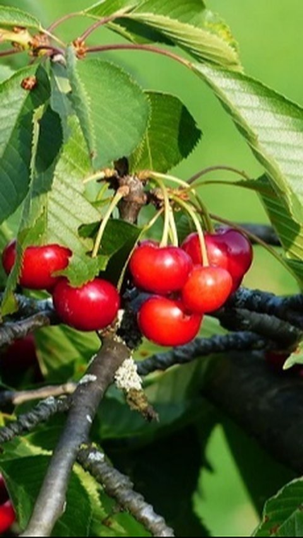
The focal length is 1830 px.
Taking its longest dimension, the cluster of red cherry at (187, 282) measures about 5 centimeters.
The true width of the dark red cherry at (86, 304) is 2 centimeters.
